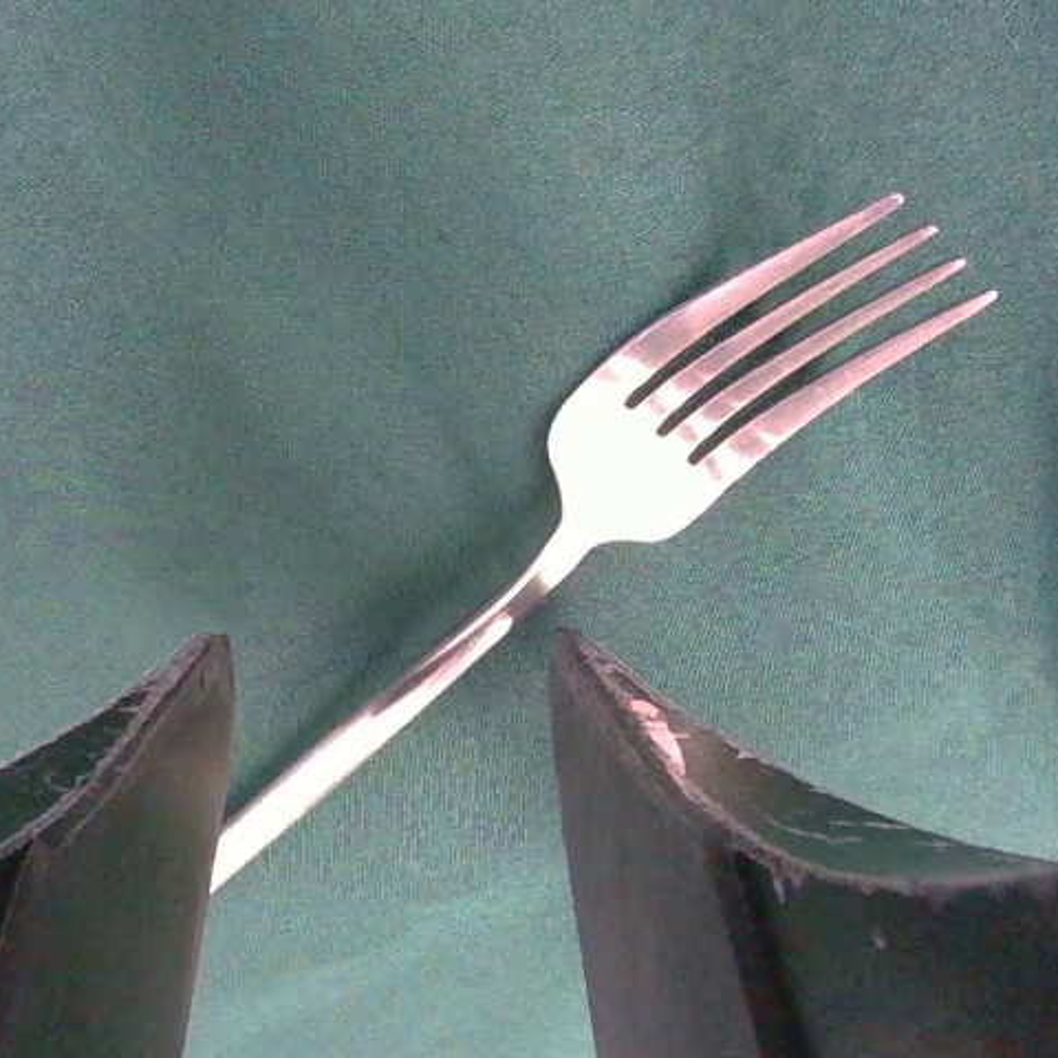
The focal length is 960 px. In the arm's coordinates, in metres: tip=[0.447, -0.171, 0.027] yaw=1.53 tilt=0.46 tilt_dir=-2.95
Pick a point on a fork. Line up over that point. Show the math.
Fork: at (649, 457)
Going straight down, the gripper lands at: (394, 624)
Error right in the image ≈ 0.038 m
Error up in the image ≈ 0.031 m
Image right, in the arm's axes = (cos(yaw), sin(yaw)) = (cos(1.53), sin(1.53)) = (0.041, 0.999)
Image up, in the arm's axes = (-sin(yaw), cos(yaw)) = (-0.999, 0.041)
Move = error right * image right + error up * image up = 0.038 * (0.041, 0.999) + 0.031 * (-0.999, 0.041) = (-0.029, 0.039) m
Goal = tip + move = (0.447, -0.171) + (-0.029, 0.039) = (0.418, -0.132) m
Length of the move = sqrt((-0.029)^2 + 0.039^2) = 0.049 m
Already lined up (within 0.02 m)? 0.049 >= 0.02, so no
